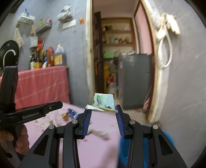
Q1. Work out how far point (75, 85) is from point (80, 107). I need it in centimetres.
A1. 25.7

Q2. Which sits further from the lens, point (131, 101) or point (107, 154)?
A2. point (131, 101)

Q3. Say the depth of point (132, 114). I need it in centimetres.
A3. 104.9

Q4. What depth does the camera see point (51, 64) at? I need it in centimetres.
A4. 65.0

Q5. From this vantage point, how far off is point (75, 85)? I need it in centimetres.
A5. 80.0

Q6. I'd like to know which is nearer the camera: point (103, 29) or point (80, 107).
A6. point (80, 107)

